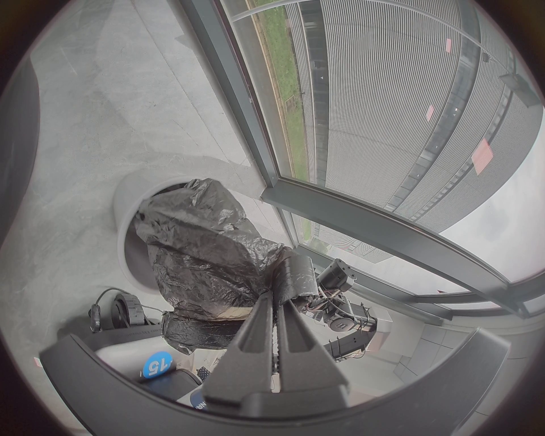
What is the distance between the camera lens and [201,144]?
15.55 inches

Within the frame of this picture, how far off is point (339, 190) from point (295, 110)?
42.4 centimetres

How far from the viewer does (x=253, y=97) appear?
1.331ft

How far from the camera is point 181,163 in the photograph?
37.0cm

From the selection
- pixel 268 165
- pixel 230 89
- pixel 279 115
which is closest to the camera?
pixel 230 89

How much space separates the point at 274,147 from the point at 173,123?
1.418ft

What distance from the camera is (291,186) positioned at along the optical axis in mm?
805

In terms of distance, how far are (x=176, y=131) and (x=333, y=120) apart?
0.456 meters

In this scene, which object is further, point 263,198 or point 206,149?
point 263,198

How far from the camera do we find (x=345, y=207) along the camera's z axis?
68.4 centimetres

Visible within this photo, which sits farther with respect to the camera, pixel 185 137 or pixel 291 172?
pixel 291 172

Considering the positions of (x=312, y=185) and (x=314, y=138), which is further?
(x=312, y=185)

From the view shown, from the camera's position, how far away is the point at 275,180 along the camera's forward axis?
790 millimetres

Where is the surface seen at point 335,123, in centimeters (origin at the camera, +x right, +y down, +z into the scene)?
(19.5, -30.2, 39.4)

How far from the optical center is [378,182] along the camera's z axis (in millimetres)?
504

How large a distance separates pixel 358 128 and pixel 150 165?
23.35 inches

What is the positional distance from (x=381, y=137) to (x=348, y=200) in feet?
1.255

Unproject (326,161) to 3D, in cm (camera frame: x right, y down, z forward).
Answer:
(22.0, -23.8, 56.5)

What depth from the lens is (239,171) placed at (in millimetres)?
586

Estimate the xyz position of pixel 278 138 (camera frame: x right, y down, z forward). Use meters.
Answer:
(0.020, -0.340, 0.574)

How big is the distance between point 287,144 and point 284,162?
0.403ft

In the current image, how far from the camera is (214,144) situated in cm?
43.0

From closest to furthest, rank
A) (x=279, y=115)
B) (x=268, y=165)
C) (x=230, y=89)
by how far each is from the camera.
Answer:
(x=230, y=89) → (x=279, y=115) → (x=268, y=165)
